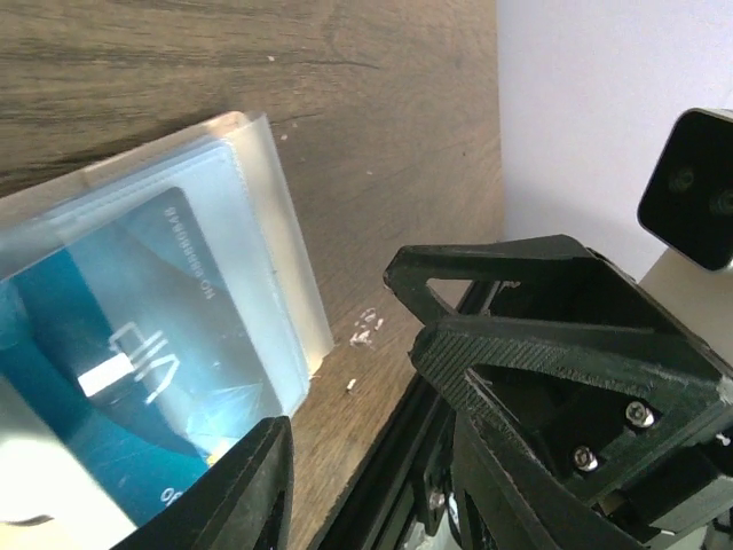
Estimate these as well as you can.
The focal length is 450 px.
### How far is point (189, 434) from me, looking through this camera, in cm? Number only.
12.3

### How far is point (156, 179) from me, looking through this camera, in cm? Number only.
10.8

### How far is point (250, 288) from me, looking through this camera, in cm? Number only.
14.0

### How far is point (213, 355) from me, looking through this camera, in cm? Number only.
12.9

